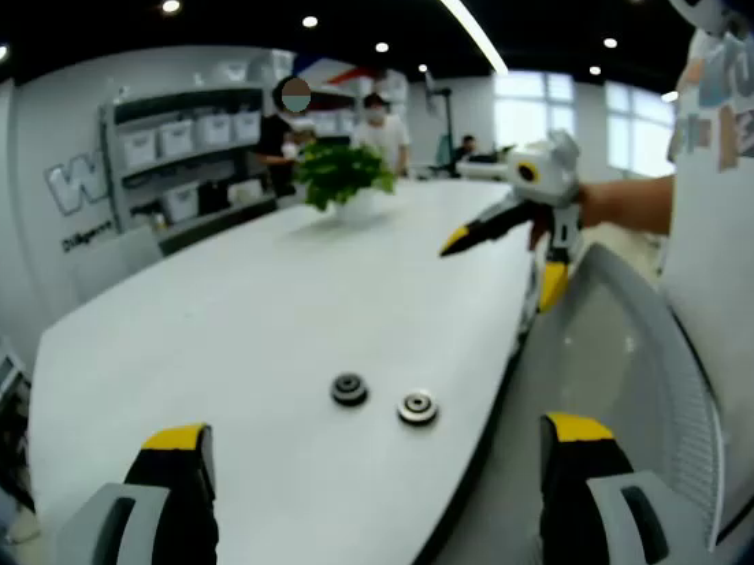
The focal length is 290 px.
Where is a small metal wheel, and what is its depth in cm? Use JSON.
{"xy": [416, 409], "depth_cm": 28.5}
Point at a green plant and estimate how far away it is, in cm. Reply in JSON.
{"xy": [334, 173], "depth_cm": 85.2}
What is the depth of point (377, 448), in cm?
26.8
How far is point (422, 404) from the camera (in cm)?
29.1
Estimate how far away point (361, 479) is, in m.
0.236
